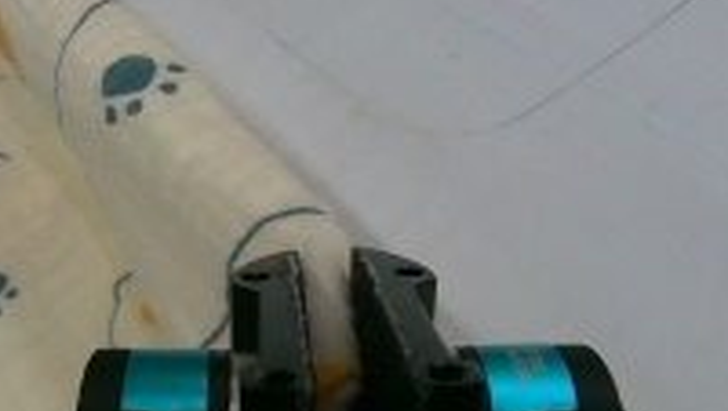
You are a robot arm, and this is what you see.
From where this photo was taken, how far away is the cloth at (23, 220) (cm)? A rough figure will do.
20
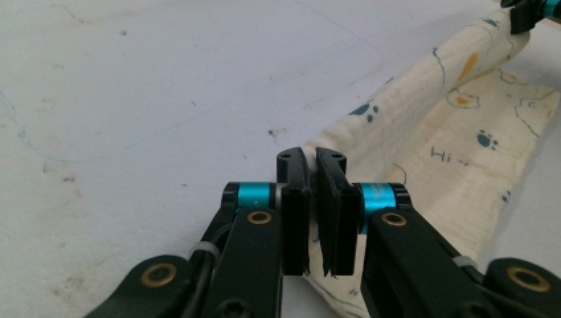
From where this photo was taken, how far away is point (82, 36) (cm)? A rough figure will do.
22
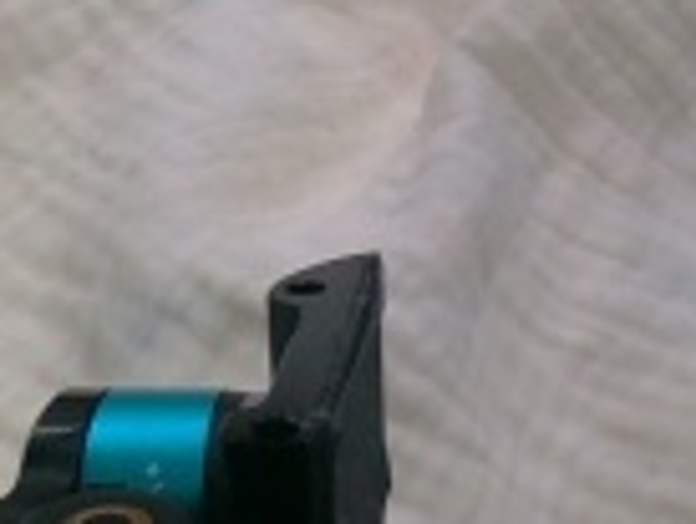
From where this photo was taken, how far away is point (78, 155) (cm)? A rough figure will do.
20
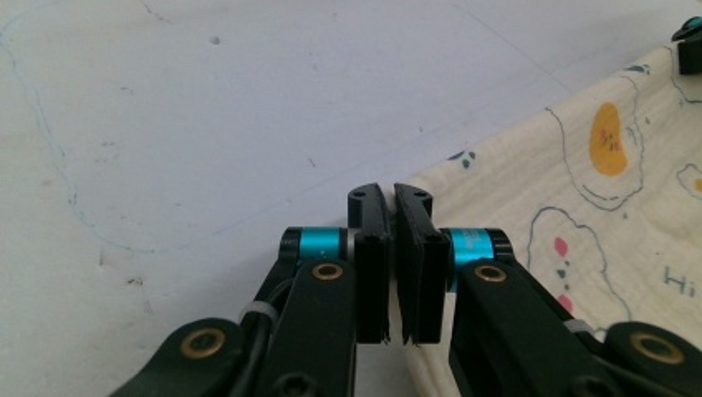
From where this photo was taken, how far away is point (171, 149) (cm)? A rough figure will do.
16
